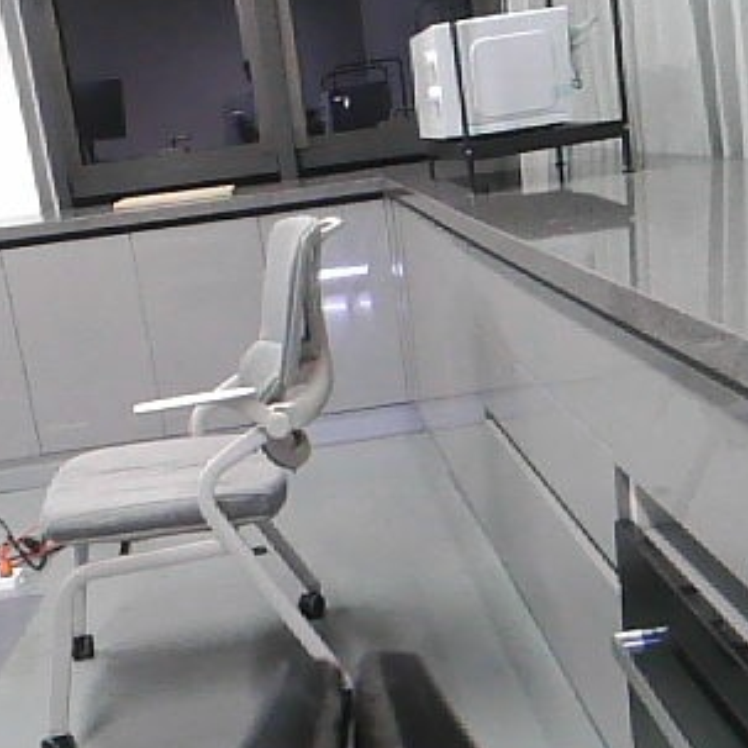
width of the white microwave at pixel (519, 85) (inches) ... 10
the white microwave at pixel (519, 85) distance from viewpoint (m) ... 2.70
